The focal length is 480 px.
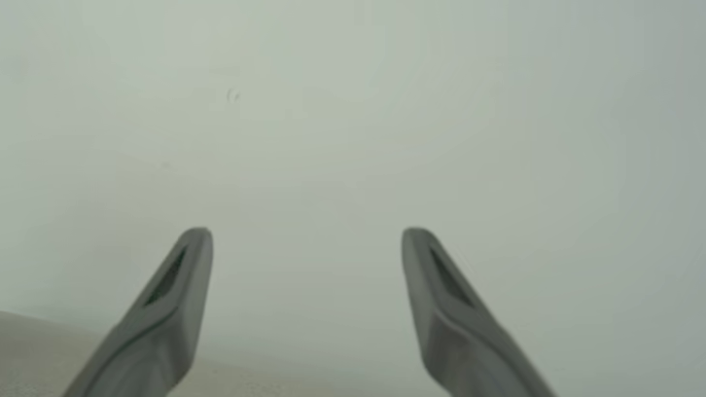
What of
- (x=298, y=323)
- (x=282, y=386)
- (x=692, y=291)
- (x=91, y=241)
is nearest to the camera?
(x=282, y=386)

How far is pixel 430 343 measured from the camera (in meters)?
0.087

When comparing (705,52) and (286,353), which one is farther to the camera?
(286,353)

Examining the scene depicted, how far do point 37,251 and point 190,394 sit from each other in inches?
20.16

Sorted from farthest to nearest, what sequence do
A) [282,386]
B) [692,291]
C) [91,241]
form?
[91,241] > [692,291] > [282,386]

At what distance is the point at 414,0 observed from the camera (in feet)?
1.621

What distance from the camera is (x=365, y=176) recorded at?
0.533m

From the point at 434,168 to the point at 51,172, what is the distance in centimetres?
56.7

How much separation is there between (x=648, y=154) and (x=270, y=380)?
39.8cm

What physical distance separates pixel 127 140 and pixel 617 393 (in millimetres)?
649

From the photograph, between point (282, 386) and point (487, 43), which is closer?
point (282, 386)

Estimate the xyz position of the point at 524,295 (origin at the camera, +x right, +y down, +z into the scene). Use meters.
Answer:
(0.175, 0.100, 0.503)

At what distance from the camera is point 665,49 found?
441 millimetres

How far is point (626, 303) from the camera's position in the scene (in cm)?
47.7

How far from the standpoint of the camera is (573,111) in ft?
1.534

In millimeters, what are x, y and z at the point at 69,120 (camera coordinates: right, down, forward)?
(-411, -115, 647)

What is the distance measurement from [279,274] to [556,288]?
0.308m

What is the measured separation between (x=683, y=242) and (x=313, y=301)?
377 mm

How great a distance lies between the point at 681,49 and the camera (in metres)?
0.437

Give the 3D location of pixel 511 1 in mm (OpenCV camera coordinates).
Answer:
(149, -186, 470)

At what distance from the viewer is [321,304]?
1.873 feet

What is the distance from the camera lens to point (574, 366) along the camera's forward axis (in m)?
0.498

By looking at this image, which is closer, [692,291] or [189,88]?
[692,291]
